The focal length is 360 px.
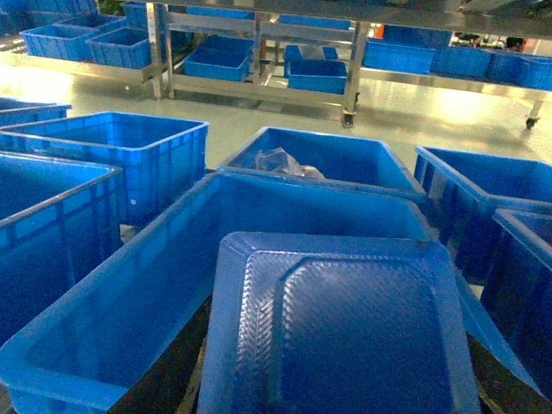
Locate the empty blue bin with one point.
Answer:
[147, 287]

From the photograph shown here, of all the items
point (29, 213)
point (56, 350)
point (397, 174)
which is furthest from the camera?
point (397, 174)

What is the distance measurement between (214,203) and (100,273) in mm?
288

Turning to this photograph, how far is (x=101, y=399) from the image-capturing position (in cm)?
18.5

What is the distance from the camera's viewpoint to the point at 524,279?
0.45m

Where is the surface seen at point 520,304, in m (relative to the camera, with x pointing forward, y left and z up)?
(0.450, -0.317, -0.127)

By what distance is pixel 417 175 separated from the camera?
3.139 feet

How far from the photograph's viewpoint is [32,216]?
1.267 ft

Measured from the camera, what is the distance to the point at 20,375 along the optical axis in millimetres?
192

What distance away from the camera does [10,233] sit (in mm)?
361

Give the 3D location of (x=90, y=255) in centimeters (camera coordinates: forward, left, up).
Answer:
(50.1, 25.7, -6.7)

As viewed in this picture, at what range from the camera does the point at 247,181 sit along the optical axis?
1.905 feet

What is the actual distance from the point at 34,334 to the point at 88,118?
88.4cm

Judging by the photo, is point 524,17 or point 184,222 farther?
point 524,17

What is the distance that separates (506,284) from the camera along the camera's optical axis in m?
0.49

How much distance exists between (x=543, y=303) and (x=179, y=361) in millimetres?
482

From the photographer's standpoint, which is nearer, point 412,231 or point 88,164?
point 412,231

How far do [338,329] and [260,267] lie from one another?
0.02 metres
